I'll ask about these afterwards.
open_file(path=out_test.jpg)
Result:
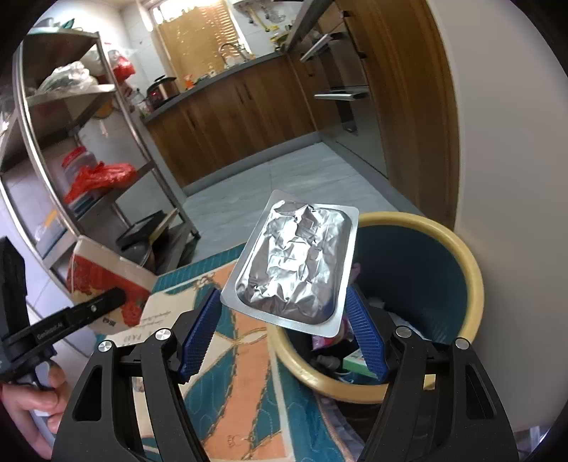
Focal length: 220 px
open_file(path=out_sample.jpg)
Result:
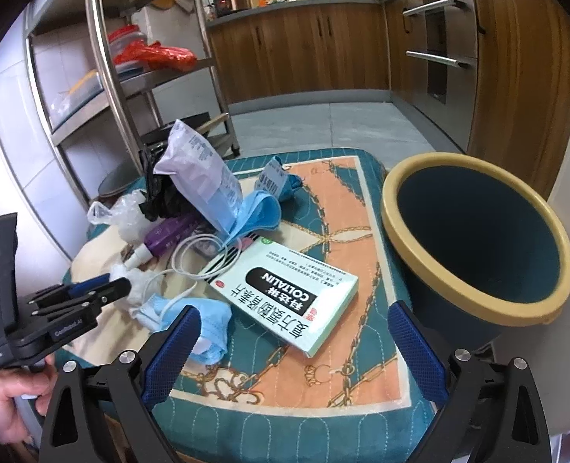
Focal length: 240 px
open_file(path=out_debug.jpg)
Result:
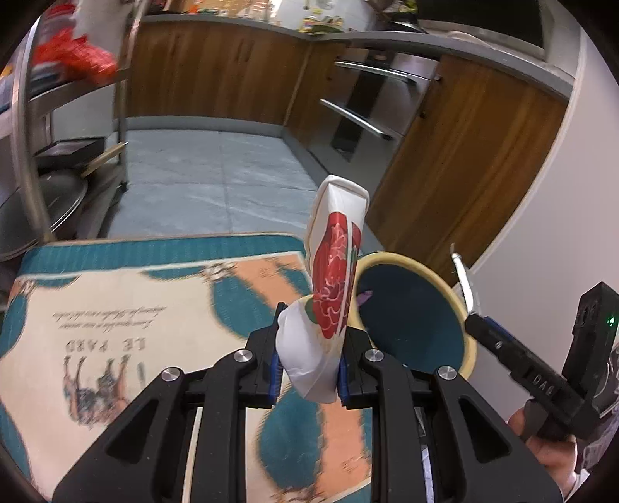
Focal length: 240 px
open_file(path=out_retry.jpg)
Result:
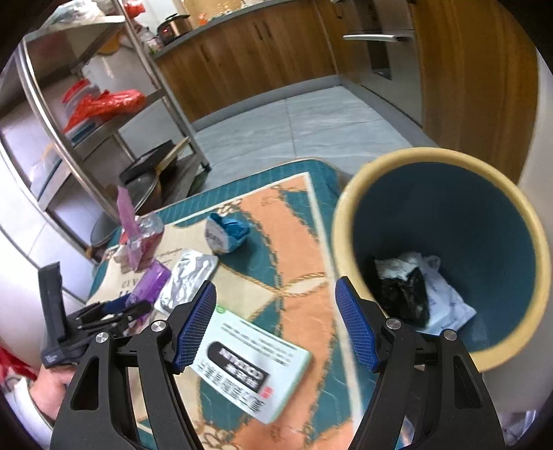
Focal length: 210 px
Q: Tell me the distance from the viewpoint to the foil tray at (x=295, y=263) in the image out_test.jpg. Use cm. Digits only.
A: 12.2
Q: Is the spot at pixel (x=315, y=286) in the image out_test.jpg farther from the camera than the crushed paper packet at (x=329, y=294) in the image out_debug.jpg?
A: yes
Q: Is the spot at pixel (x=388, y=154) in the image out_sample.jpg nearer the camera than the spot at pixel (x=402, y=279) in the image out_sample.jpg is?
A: no
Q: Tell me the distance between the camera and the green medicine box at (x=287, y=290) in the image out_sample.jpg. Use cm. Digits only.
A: 17.8
